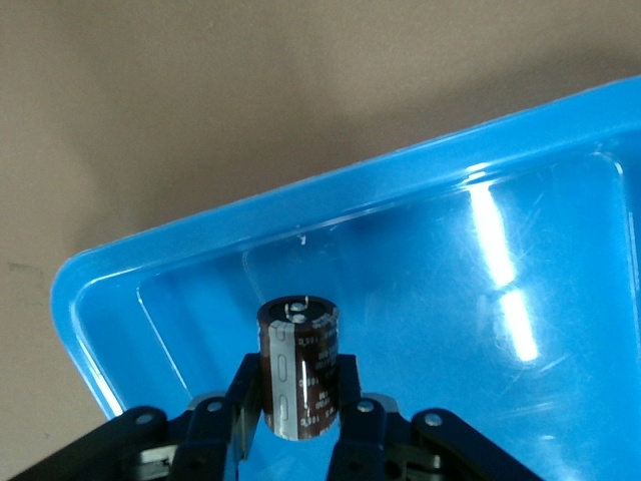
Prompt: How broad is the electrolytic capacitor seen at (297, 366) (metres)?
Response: 0.026 m

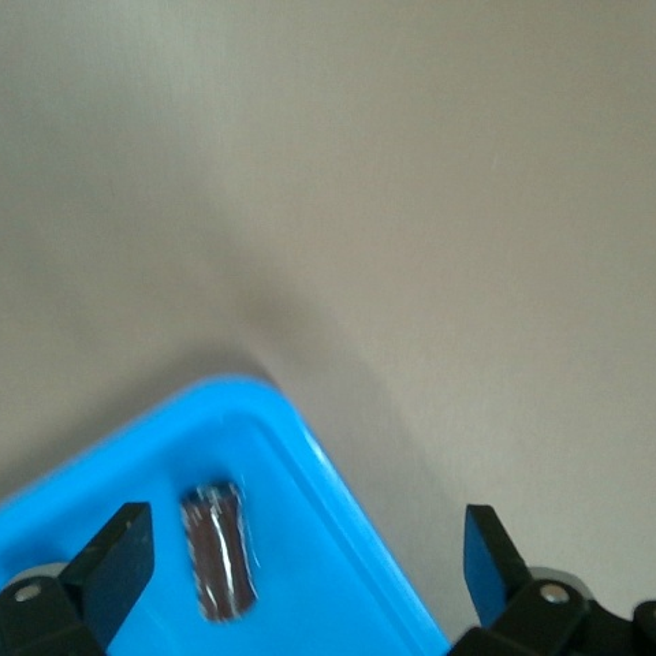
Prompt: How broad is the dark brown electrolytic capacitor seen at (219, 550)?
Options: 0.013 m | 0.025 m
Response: 0.025 m

